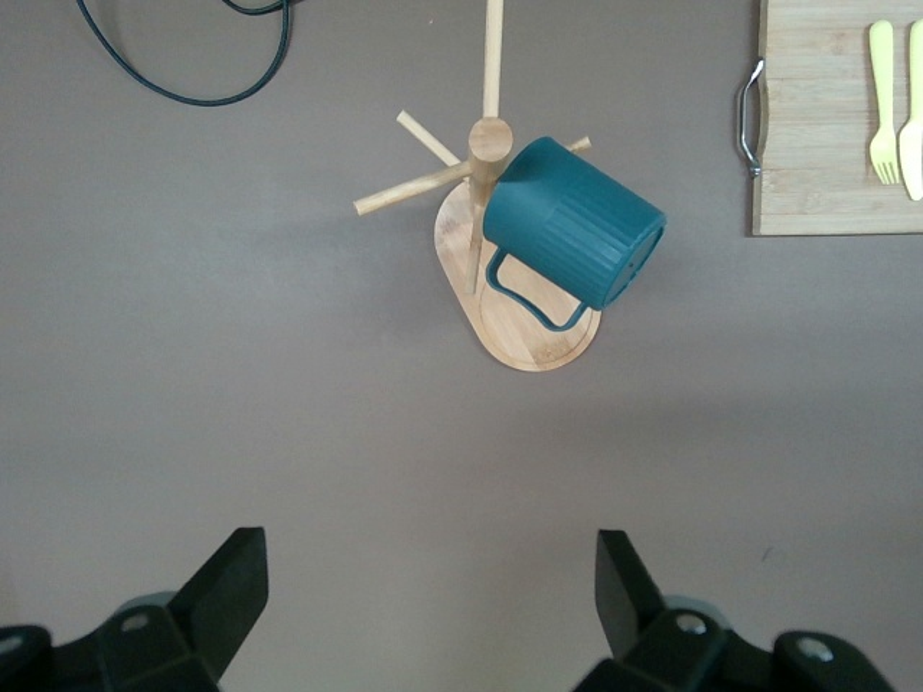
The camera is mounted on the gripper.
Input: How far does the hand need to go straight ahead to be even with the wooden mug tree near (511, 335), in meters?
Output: about 0.438 meters
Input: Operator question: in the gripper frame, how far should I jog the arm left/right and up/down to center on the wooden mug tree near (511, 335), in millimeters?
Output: right 58 millimeters and up 42 millimeters
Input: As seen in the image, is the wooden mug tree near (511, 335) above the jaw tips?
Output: yes
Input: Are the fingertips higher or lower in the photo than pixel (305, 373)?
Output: lower
